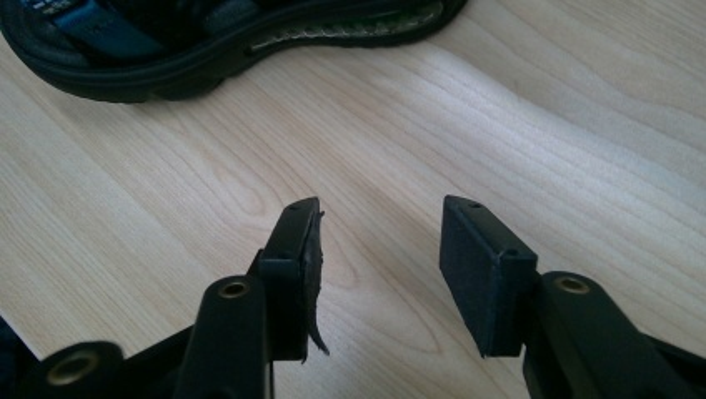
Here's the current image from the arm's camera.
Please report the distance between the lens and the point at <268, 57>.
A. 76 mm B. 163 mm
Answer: B
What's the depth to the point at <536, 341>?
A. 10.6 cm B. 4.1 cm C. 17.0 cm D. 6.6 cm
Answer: D
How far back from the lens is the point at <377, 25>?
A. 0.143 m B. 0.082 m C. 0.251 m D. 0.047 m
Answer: A
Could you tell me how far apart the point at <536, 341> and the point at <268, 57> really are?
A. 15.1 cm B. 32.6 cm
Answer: A
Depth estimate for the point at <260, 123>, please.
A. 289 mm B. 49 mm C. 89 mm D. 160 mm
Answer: D
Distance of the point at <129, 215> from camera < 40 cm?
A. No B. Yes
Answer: B
